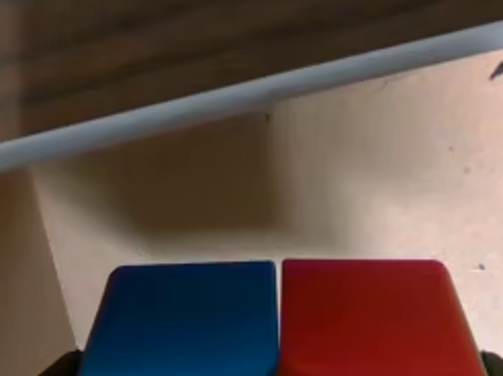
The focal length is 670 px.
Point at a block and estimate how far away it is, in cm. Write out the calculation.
Location: (187, 325)
Opposite edges: (95, 321), (277, 321)
Span in pixels = 277 - 95 = 182 px
Physical span ≈ 2.3 cm
Distance from the camera = focal length · physical span / span in pixels = 670 · 2.3 / 182 = 8.5 cm
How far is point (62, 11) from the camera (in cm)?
16.3
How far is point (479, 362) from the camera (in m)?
0.08
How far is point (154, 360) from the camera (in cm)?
7.8
